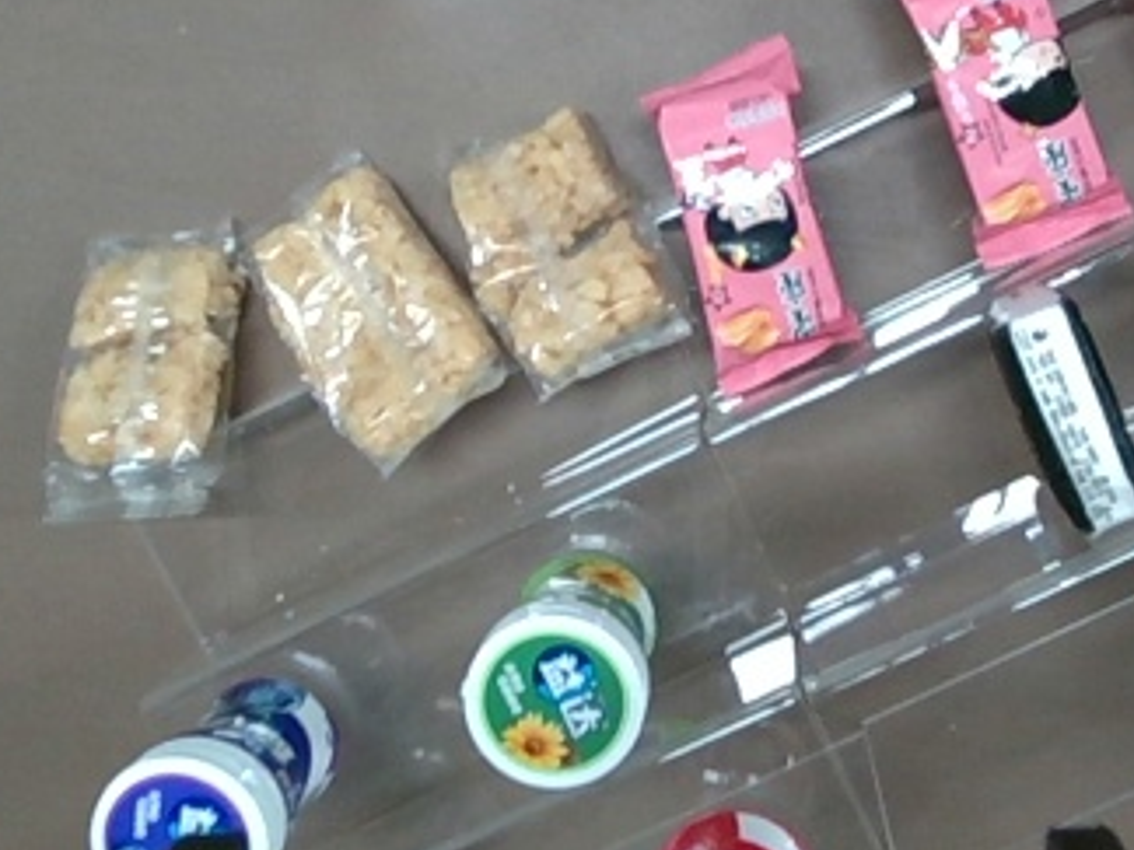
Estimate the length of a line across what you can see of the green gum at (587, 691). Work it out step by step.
Physical size: about 5.5 cm
Endpoints: (503, 620), (640, 735)
Size in pixels = sqrt((640 - 503)^2 + (735 - 620)^2) = 179 px
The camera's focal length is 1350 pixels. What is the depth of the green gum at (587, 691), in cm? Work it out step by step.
Depth = focal length * physical size / size in pixels = 1350 * 5.5 / 179 = 41.5 cm
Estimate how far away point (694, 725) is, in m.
0.583
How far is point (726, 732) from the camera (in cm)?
58.0
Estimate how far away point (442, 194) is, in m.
0.562
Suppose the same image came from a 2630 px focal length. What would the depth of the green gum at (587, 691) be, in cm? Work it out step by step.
Depth = focal length * physical size / size in pixels = 2630 * 5.5 / 179 = 80.8 cm
